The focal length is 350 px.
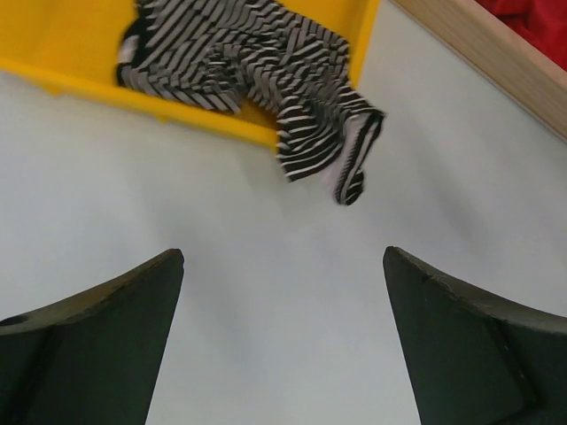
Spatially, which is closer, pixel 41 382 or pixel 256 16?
pixel 41 382

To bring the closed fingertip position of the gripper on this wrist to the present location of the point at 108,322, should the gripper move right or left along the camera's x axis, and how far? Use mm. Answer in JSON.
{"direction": "left", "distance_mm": 43}

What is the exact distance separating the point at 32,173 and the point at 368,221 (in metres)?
0.36

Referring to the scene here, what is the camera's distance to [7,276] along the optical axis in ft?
1.14

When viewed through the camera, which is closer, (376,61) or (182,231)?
(182,231)

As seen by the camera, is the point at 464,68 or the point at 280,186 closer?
the point at 280,186

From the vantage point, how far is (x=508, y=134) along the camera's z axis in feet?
1.29

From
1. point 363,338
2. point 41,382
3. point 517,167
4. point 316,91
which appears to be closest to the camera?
point 41,382

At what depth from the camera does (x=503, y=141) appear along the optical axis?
0.39 meters

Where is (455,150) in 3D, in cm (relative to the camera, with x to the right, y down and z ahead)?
(19.0, -7.2, 38.6)

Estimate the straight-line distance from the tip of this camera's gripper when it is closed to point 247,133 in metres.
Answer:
0.20

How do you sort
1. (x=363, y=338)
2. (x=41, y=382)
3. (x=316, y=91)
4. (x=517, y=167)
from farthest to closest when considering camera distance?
(x=517, y=167), (x=363, y=338), (x=316, y=91), (x=41, y=382)

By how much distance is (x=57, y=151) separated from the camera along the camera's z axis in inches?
14.69

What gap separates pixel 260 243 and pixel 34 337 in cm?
30.1

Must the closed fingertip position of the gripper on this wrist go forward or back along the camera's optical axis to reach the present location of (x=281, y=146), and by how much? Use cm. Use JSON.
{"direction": "forward", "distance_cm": 14.9}

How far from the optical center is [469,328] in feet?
0.26

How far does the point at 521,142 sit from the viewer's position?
1.282ft

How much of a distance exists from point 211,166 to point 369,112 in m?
0.18

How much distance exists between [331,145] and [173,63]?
0.629ft

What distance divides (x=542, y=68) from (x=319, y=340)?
0.36 m

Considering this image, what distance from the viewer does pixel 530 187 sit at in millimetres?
382

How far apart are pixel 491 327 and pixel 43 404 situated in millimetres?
92

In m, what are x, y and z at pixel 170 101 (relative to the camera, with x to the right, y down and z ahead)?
(-0.109, -0.107, 0.324)

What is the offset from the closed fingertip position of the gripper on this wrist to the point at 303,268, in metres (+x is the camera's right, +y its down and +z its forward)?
(0.019, 0.038, 0.210)

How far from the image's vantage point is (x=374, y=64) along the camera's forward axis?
40.2 centimetres

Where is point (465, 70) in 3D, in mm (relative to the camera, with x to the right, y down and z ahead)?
(211, -171, 404)

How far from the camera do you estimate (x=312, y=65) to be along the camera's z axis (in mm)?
353
